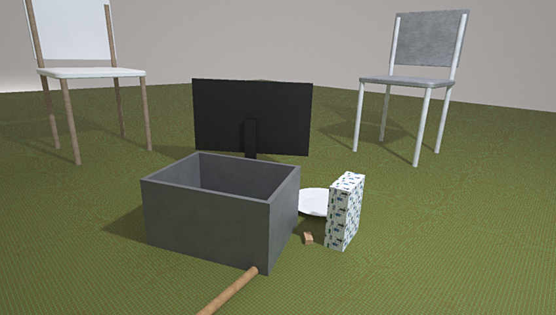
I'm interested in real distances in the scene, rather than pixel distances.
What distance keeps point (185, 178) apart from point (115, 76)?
0.893 metres

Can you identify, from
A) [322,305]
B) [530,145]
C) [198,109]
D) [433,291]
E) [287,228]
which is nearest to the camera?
[322,305]

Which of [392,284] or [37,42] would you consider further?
[37,42]

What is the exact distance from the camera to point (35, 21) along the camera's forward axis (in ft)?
5.376

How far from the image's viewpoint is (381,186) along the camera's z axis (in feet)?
4.811

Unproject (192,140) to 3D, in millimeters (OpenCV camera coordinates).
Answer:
(-584, -119, 2113)

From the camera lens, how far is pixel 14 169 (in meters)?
1.513

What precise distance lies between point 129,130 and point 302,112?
1.473 metres

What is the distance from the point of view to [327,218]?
95.6cm

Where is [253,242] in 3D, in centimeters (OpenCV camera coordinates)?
(-6.7, 22.6, 82.9)

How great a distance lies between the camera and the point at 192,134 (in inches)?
88.36

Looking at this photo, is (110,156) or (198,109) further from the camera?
(110,156)

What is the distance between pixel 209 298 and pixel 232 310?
71 mm

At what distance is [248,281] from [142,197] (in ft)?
1.293

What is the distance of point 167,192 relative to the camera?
0.877 metres

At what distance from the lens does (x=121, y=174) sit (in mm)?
1493

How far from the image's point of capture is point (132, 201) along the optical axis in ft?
4.051
